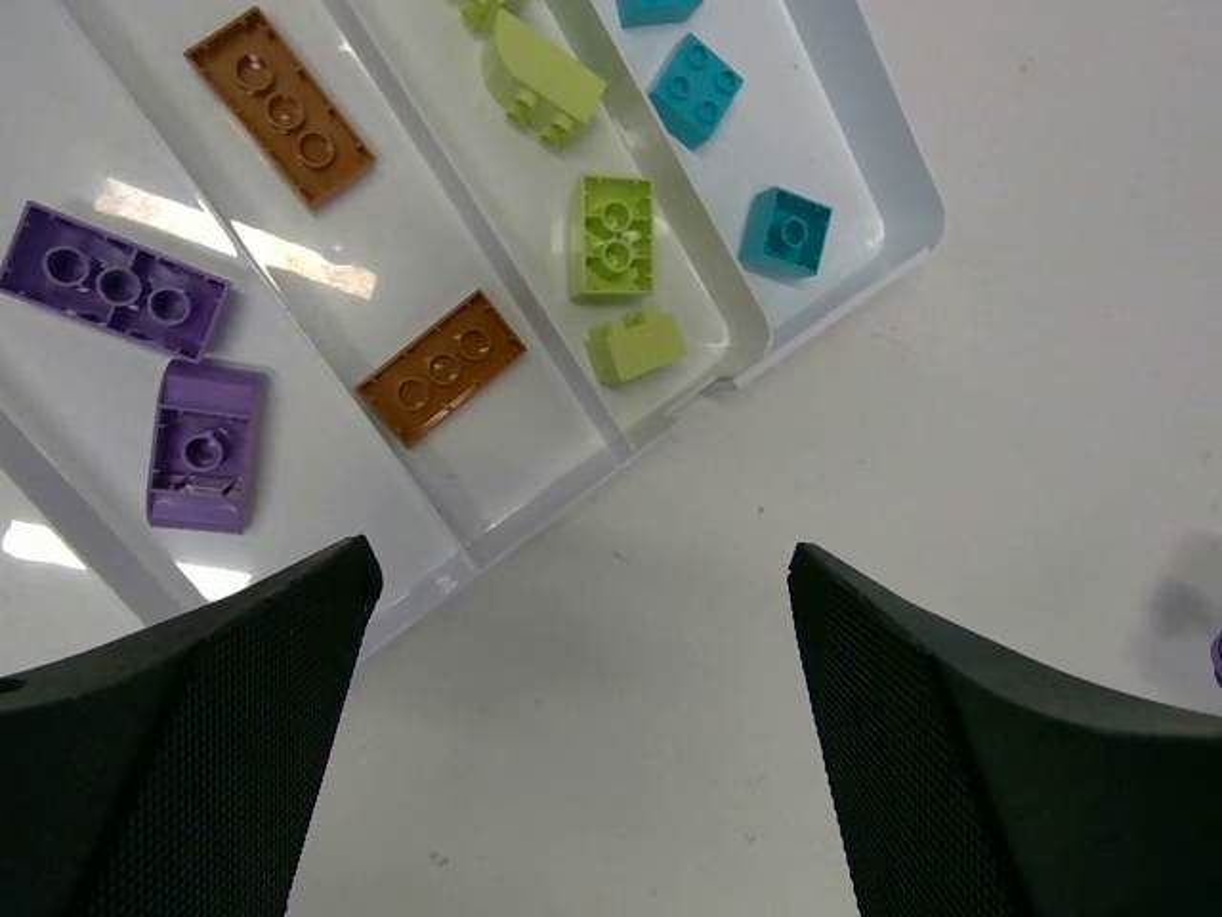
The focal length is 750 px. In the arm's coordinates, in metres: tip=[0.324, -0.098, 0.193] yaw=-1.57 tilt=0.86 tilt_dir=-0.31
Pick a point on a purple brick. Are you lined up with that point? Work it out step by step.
Purple brick: pixel (83, 272)
Going straight down, the gripper lands at: (456, 474)
Error right in the picture ≈ -0.129 m
Error up in the picture ≈ 0.072 m
Picture right, in the arm's axes = (cos(yaw), sin(yaw)) = (cos(-1.57), sin(-1.57)) = (0.001, -1.000)
Picture up, in the arm's axes = (-sin(yaw), cos(yaw)) = (1.000, 0.001)
Move = error right × picture right + error up × picture up = -0.129 × (0.001, -1.000) + 0.072 × (1.000, 0.001) = (0.072, 0.129) m
Goal = tip + move = (0.324, -0.098) + (0.072, 0.129) = (0.396, 0.031) m
Distance to move = √(0.072² + 0.129²) = 0.148 m
Lined up (within 0.02 m)? 0.148 ≥ 0.02, so no
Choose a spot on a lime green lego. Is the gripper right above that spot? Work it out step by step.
Lime green lego: pixel (548, 94)
Going straight down, the gripper lands at: (456, 474)
Error right in the picture ≈ 0.029 m
Error up in the picture ≈ 0.148 m
Picture right, in the arm's axes = (cos(yaw), sin(yaw)) = (cos(-1.57), sin(-1.57)) = (0.001, -1.000)
Picture up, in the arm's axes = (-sin(yaw), cos(yaw)) = (1.000, 0.001)
Move = error right × picture right + error up × picture up = 0.029 × (0.001, -1.000) + 0.148 × (1.000, 0.001) = (0.148, -0.029) m
Goal = tip + move = (0.324, -0.098) + (0.148, -0.029) = (0.472, -0.127) m
Distance to move = √(0.148² + (-0.029)²) = 0.151 m
Lined up (within 0.02 m)? 0.151 ≥ 0.02, so no
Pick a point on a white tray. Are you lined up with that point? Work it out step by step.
White tray: pixel (121, 142)
Going straight down, the gripper lands at: (456, 474)
Error right in the picture ≈ -0.121 m
Error up in the picture ≈ 0.122 m
Picture right, in the arm's axes = (cos(yaw), sin(yaw)) = (cos(-1.57), sin(-1.57)) = (0.001, -1.000)
Picture up, in the arm's axes = (-sin(yaw), cos(yaw)) = (1.000, 0.001)
Move = error right × picture right + error up × picture up = -0.121 × (0.001, -1.000) + 0.122 × (1.000, 0.001) = (0.122, 0.121) m
Goal = tip + move = (0.324, -0.098) + (0.122, 0.121) = (0.446, 0.023) m
Distance to move = √(0.122² + 0.121²) = 0.172 m
Lined up (within 0.02 m)? 0.172 ≥ 0.02, so no
